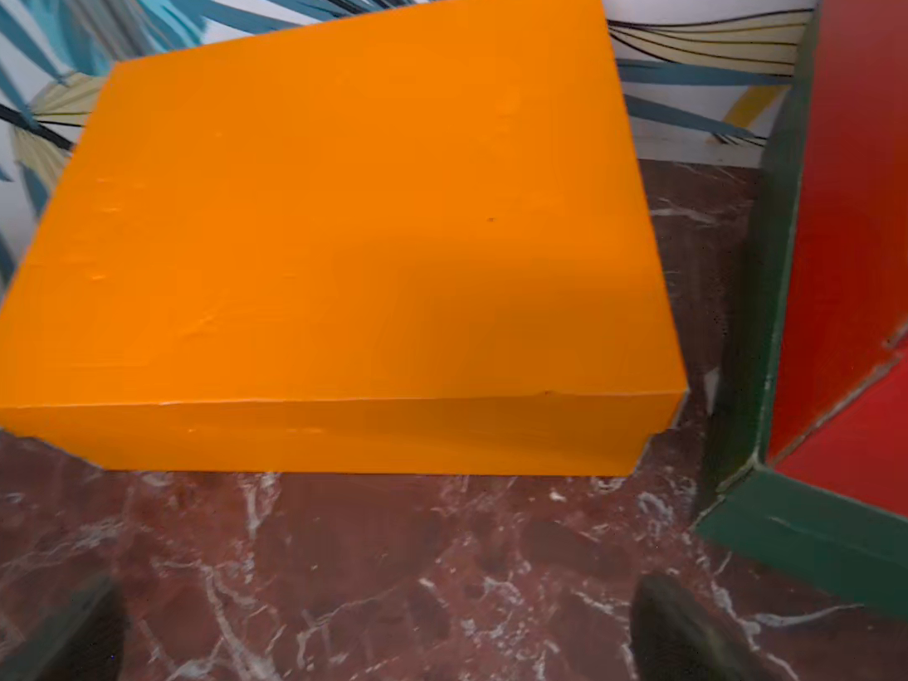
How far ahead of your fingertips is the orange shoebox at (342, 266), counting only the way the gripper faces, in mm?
182 mm ahead.
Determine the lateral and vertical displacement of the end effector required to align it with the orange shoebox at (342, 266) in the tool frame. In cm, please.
Go 1.8 cm to the left and 2.7 cm down.
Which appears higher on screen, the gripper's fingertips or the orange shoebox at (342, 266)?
The orange shoebox at (342, 266) is higher in the image.
